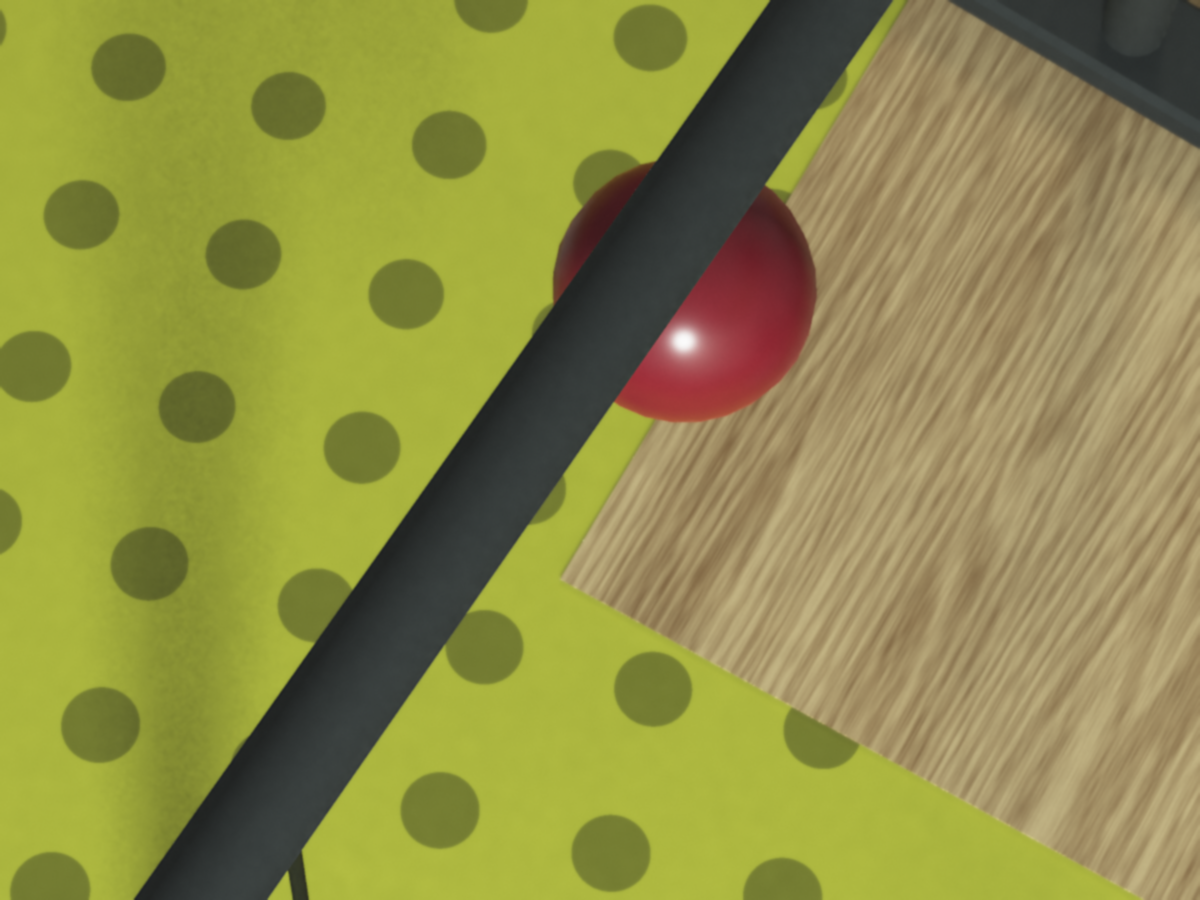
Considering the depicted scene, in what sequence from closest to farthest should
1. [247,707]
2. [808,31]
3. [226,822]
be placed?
1. [226,822]
2. [808,31]
3. [247,707]

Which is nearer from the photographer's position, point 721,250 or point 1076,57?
point 721,250

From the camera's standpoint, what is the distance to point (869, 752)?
3.264 ft

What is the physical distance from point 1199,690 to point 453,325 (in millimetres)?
203

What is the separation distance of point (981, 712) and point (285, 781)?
42.2 centimetres

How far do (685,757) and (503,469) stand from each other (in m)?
0.38

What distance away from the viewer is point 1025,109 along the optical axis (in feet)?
3.45

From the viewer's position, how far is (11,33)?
3.451 feet

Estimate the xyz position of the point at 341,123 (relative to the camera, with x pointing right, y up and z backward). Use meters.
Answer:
(-0.065, 0.082, -1.046)

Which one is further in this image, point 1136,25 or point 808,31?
point 1136,25

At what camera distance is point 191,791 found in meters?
0.99

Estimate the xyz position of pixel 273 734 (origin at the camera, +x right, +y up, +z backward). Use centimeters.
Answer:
(-4.7, -4.1, -60.3)

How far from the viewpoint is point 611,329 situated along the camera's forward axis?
0.62m

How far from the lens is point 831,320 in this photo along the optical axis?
1032 millimetres

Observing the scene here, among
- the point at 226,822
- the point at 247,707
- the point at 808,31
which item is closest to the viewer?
the point at 226,822

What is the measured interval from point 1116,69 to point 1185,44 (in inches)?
0.75

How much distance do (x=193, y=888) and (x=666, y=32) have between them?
1.637 feet

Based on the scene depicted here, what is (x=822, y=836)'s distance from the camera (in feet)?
3.24

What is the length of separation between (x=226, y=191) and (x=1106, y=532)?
0.23 m

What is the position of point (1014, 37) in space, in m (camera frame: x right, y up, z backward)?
(0.105, 0.104, -1.056)

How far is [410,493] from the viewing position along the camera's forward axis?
101.4cm

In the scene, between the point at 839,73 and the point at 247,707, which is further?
the point at 247,707

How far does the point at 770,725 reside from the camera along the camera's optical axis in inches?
39.23
